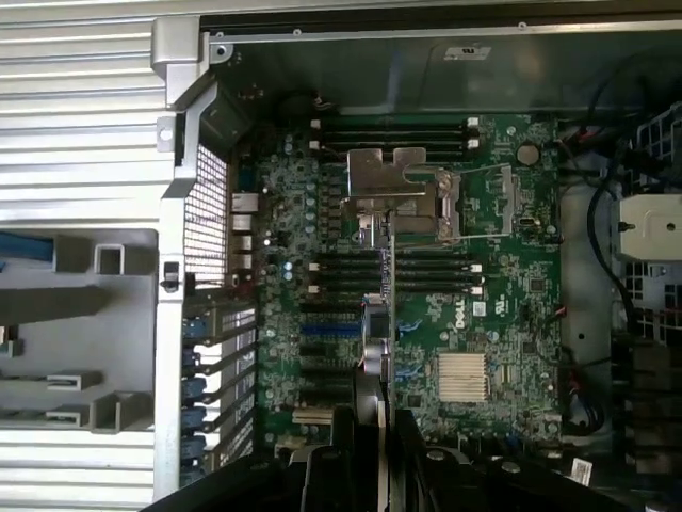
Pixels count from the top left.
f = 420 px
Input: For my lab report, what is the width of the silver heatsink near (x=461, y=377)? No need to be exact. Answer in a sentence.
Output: The silver heatsink near (x=461, y=377) has a width of 5 cm.
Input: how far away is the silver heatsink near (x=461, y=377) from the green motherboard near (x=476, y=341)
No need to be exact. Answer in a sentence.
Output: The distance from the green motherboard near (x=476, y=341) to the silver heatsink near (x=461, y=377) is 4 cm.
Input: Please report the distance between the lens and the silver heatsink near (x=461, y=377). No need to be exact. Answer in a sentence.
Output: Looking through the camera, the silver heatsink near (x=461, y=377) is about 39 cm away.
